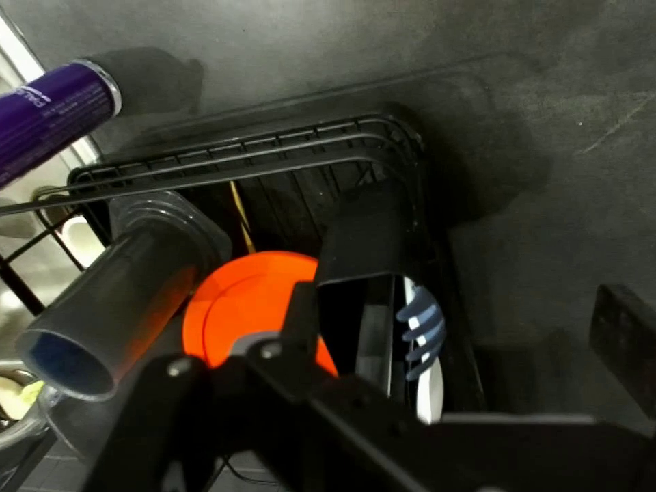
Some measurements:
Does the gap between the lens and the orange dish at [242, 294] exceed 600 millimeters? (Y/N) N
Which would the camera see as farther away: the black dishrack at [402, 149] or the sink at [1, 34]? The sink is further.
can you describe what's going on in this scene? a black wire dish rack sits on a dark grey counter, holding a grey cup-like container, a round orange dish and a black holder with utensils in it. a purple can is at the upper left, and part of a metal sink shows along the left side. dark gripper parts cover some of the bottom of the view.
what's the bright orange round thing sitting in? the black wire rack
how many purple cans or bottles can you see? just one
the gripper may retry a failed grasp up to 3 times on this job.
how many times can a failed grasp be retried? a failed grasp can be retried up to 3 times.
